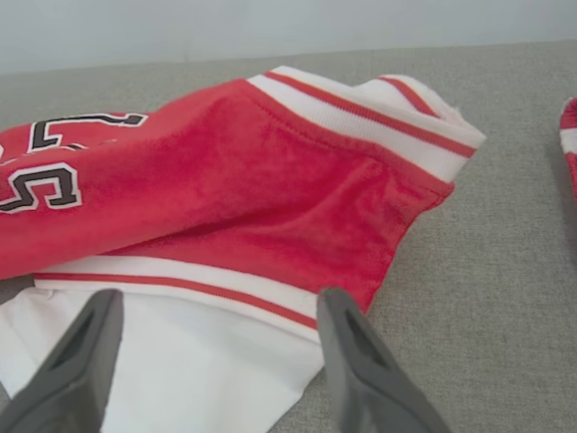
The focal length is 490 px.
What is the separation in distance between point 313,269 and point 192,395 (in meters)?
0.070

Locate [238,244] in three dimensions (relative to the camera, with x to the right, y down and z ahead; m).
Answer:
(-0.019, 0.011, 0.185)

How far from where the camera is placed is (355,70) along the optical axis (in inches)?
14.40

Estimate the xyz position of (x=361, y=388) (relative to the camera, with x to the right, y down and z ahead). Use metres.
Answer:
(0.012, 0.029, 0.083)

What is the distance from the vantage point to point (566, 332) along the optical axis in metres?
0.200

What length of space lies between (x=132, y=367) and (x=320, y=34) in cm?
43.9

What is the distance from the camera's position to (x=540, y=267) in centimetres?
22.2

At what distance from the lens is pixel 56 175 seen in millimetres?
197

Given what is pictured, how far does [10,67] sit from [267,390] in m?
0.598

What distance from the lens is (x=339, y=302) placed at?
10.3 cm

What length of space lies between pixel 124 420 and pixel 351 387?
13.2 centimetres

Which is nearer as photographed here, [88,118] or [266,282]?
[266,282]

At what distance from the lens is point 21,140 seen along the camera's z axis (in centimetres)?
23.7

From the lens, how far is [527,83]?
0.332 meters

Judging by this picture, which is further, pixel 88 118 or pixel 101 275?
pixel 88 118

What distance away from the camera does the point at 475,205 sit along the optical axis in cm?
25.0

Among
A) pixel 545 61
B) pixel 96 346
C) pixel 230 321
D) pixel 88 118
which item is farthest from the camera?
pixel 545 61

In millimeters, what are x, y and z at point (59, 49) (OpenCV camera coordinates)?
(-278, -204, 579)

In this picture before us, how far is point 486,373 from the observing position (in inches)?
7.49

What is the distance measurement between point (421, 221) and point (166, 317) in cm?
12.8

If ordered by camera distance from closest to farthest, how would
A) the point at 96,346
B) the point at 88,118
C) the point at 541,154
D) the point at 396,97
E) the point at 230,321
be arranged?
the point at 96,346
the point at 396,97
the point at 230,321
the point at 88,118
the point at 541,154

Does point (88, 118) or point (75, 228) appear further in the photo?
point (88, 118)

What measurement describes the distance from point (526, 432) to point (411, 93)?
125mm
